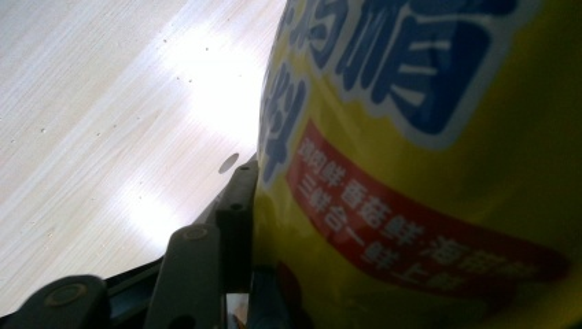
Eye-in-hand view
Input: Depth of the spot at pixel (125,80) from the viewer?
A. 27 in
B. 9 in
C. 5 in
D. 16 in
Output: B
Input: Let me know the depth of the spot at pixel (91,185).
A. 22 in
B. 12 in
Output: B
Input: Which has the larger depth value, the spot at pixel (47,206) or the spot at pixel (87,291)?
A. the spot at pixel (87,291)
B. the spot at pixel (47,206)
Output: B
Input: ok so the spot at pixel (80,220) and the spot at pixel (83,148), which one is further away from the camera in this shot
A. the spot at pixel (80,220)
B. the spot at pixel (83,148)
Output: A
